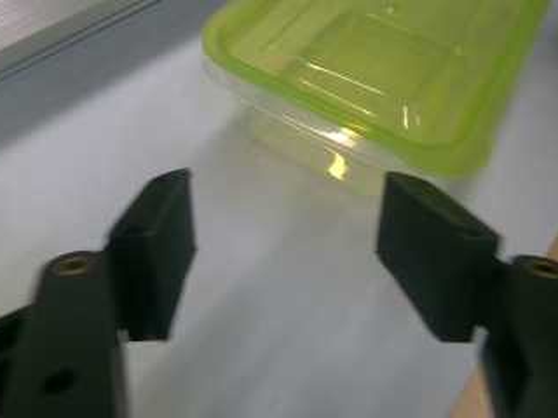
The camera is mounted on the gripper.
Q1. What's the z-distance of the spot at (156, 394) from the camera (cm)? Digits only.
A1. 12.4

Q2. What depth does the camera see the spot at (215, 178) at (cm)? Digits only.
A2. 17.1

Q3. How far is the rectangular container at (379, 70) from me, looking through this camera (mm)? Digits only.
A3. 215

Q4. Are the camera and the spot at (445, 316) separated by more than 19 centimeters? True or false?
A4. False.

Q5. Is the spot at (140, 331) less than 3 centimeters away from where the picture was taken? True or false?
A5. False.

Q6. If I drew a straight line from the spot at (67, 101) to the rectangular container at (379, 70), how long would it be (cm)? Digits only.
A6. 16.8

